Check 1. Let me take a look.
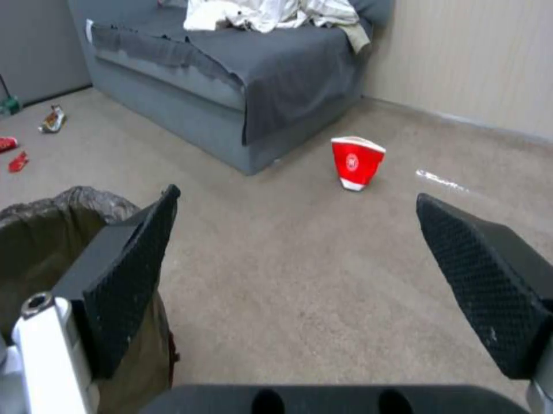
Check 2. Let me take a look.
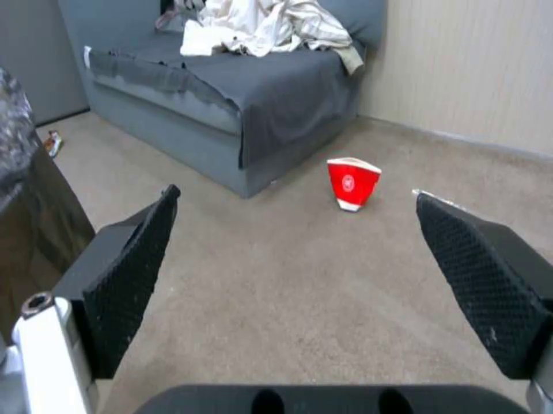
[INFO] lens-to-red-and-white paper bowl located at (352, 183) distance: 806 millimetres
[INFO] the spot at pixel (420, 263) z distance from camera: 663 millimetres
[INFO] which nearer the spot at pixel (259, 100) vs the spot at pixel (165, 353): the spot at pixel (165, 353)
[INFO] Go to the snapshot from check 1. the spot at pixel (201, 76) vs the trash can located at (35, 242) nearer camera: the trash can located at (35, 242)
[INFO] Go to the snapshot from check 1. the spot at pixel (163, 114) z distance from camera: 1162 millimetres
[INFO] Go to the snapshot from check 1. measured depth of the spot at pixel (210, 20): 1007 millimetres
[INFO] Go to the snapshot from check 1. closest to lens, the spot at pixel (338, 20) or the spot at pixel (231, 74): the spot at pixel (231, 74)
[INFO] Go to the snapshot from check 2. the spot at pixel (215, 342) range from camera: 557 millimetres
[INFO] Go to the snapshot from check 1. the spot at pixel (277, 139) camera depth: 918 millimetres
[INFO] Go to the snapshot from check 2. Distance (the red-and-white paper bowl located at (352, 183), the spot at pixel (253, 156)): 288 millimetres
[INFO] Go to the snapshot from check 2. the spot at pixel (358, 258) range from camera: 690 millimetres
